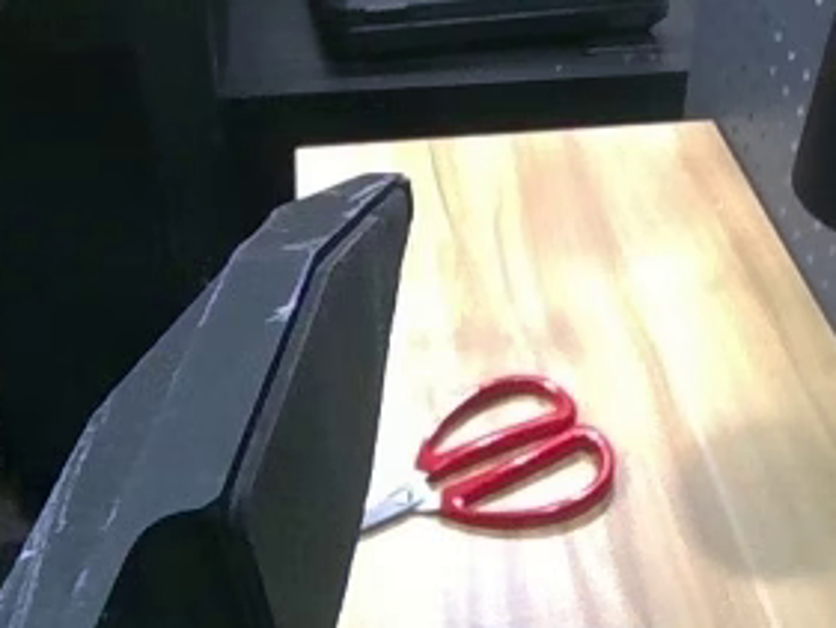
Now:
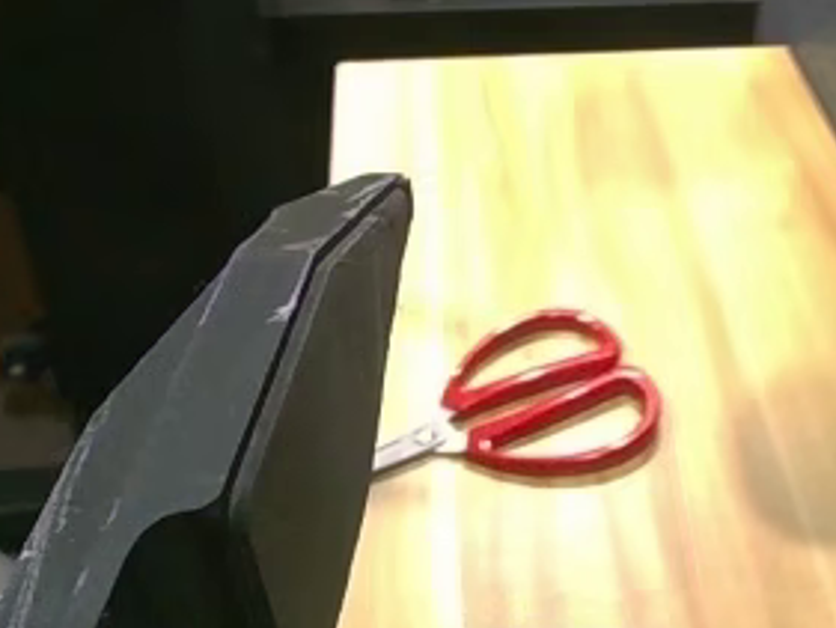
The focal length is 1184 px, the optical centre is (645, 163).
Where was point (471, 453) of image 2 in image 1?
[445, 511]
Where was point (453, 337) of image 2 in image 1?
[422, 405]
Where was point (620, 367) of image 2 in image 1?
[576, 426]
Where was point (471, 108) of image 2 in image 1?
[424, 188]
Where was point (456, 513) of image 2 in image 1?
[434, 566]
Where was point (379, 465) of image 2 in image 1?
[361, 525]
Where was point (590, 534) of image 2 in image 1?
[556, 579]
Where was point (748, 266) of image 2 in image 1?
[686, 328]
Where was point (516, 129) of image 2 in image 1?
[467, 207]
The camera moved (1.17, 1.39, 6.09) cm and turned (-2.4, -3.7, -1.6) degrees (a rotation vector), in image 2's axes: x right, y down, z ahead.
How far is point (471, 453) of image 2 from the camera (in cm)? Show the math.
In image 1: (445, 511)
Lens distortion: small
With the camera's turn undone = (445, 511) rotated by (2.4, 3.7, 1.6) degrees = (516, 450)
Parallax in x = 516 - 471 = 45 px
Pixels from centre = 516 - 645 = -129 px
Depth = (focal length × move right - pixels from centre × move ahead) / parallax = (1184 × 1.17 - (-129) × 6.09) / 45 = (1385.28 - (-785.61)) / 45 = 2170.89 / 45 = 48.2 cm
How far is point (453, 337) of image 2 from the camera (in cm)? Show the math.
In image 1: (422, 405)
Lens distortion: small
With the camera's turn undone = (422, 405) rotated by (2.4, 3.7, 1.6) degrees = (496, 346)
Parallax in x = 496 - 453 = 43 px
Pixels from centre = 496 - 645 = -149 px
Depth = (focal length × move right - pixels from centre × move ahead) / parallax = (1184 × 1.17 - (-149) × 6.09) / 43 = (1385.28 - (-907.41)) / 43 = 2292.69 / 43 = 53.3 cm
